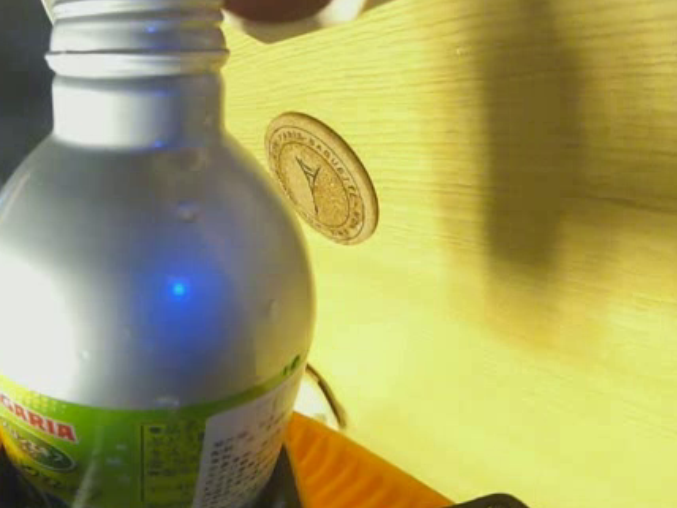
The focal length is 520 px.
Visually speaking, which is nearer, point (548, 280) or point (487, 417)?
point (548, 280)

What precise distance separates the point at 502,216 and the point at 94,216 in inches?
9.44

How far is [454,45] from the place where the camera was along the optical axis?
0.22 metres

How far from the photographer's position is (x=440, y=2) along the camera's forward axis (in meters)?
0.20

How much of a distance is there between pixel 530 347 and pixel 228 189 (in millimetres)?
289

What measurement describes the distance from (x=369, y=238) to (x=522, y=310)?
128mm

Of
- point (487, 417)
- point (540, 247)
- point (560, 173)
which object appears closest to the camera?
point (560, 173)

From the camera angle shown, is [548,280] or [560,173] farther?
[548,280]

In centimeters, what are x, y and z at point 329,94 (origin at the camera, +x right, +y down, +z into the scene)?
(-0.1, -10.9, 30.3)

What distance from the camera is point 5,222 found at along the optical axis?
7.0cm

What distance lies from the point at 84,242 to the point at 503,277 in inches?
10.67

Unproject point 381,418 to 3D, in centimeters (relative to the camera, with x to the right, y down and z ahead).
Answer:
(5.8, 19.8, 53.5)

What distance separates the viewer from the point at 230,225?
79mm

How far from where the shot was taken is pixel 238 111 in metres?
0.39

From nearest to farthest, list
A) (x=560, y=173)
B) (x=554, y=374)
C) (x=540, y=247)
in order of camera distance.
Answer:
1. (x=560, y=173)
2. (x=540, y=247)
3. (x=554, y=374)

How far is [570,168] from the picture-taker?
0.22 meters

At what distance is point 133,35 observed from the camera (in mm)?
65

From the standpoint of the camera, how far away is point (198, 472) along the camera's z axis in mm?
88

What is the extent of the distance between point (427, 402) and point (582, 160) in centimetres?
31.0

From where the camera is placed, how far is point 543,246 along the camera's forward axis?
26.4 centimetres

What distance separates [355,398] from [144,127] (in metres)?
0.53

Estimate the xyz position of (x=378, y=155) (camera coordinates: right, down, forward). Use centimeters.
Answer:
(2.6, -6.6, 30.9)

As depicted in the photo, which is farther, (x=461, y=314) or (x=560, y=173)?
(x=461, y=314)
